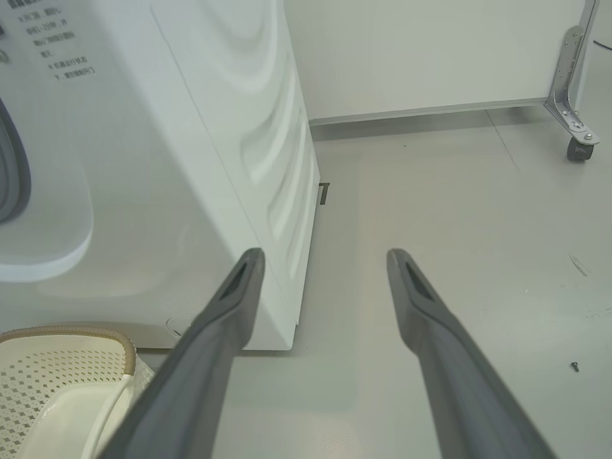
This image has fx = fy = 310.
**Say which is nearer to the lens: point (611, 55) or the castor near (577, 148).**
the castor near (577, 148)

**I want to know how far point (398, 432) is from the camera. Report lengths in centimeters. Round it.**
~38 cm

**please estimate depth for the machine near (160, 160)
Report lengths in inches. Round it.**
~9 in

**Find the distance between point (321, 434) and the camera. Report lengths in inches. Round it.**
~16 in

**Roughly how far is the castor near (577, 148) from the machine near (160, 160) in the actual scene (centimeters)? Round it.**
~83 cm

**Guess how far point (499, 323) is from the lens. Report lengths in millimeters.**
~466 mm

